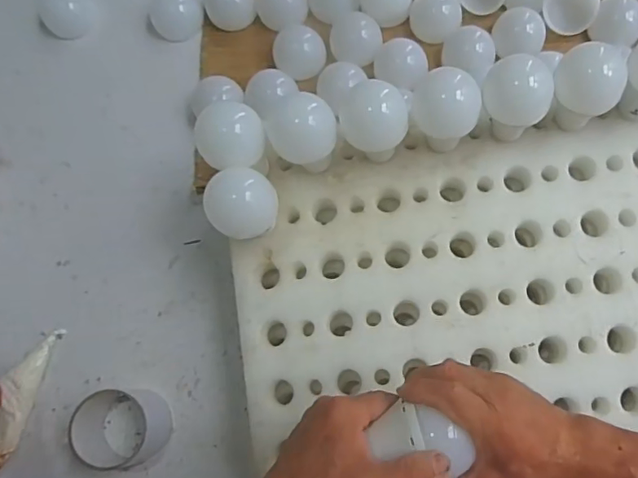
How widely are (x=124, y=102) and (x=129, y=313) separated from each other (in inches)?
10.89

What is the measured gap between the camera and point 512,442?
34.0cm

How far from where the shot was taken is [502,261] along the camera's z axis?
541 mm

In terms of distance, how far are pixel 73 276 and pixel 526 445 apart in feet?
1.870

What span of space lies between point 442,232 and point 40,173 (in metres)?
0.516

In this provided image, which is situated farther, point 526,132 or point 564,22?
point 564,22

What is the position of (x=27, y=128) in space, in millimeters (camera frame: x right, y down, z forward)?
(-368, -138, 758)

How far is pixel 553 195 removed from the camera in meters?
0.549

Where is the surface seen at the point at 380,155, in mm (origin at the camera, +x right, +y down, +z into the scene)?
(70, -89, 587)

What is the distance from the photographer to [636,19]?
2.088 feet

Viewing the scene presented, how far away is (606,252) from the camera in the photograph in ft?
1.727

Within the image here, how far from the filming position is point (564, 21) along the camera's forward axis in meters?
0.651

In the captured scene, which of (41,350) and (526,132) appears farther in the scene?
(41,350)

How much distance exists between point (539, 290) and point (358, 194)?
21.5cm

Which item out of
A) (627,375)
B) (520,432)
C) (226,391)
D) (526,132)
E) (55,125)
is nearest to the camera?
(520,432)

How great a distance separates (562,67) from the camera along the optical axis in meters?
0.492

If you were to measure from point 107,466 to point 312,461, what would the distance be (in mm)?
327

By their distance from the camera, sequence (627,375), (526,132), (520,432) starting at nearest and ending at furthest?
(520,432) → (627,375) → (526,132)

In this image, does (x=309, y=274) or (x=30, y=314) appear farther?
(x=30, y=314)

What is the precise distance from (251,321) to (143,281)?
186 mm

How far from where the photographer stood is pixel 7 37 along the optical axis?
0.804 metres

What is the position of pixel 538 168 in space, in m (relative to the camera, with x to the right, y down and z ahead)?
(0.236, -0.075, 0.558)

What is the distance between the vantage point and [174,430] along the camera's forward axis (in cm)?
62.9
